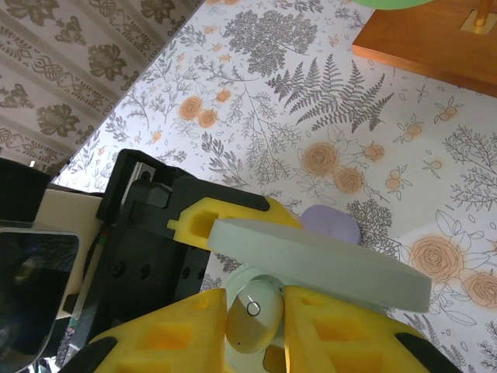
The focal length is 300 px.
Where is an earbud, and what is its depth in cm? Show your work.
Location: (254, 316)
Edges: (237, 351), (271, 283)
Size in the image = sqrt((271 - 237)^2 + (351 - 283)^2) = 76 px
Physical size ≈ 2.1 cm
Depth = focal length * physical size / size in the image = 300 * 2.1 / 76 = 8.3 cm
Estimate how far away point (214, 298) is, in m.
0.081
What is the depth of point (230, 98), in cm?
42.4
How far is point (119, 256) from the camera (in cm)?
12.2
